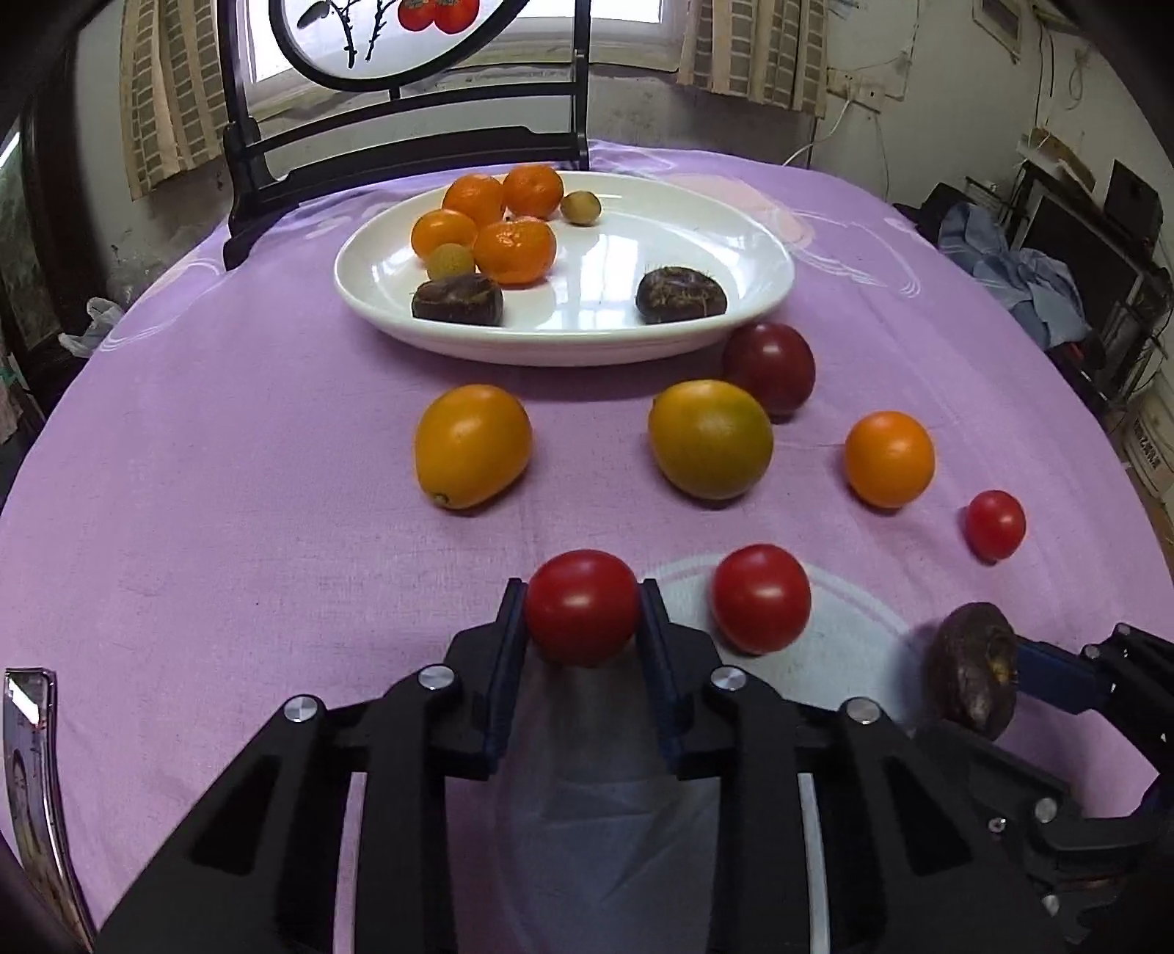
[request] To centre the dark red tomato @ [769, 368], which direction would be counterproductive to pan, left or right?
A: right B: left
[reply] B
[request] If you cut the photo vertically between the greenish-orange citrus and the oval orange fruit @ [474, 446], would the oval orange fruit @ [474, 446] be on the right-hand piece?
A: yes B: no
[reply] B
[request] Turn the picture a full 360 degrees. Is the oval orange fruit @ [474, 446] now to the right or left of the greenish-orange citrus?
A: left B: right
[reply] A
